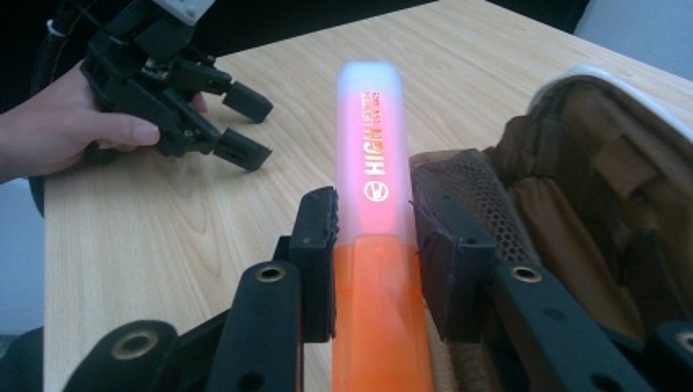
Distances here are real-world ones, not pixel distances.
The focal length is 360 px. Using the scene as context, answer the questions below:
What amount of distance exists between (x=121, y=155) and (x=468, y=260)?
1.086 ft

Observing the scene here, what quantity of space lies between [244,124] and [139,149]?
9.5 centimetres

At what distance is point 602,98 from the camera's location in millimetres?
169

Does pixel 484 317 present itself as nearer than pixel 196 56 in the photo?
Yes

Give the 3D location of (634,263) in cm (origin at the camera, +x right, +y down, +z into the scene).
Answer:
(14.2, 3.4, 17.3)

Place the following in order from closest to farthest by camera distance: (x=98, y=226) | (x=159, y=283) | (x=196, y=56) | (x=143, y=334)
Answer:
(x=143, y=334), (x=159, y=283), (x=98, y=226), (x=196, y=56)

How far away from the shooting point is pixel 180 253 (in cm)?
24.0

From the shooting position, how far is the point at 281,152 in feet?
1.019

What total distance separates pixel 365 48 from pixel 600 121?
1.074 ft

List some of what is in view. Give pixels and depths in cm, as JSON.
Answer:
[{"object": "open brown pencil case", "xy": [572, 203], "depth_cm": 21.1}, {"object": "orange highlighter", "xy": [371, 175], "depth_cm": 10.5}]

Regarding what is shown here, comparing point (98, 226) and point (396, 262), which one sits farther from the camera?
point (98, 226)

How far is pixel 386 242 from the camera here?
0.296 feet

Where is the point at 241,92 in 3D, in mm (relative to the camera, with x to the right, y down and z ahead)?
(-93, -92, 316)

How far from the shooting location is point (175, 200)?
0.275 metres

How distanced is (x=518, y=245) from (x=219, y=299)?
171mm

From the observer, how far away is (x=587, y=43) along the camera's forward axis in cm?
44.3

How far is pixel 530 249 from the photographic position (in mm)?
175

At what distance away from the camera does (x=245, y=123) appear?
343 mm
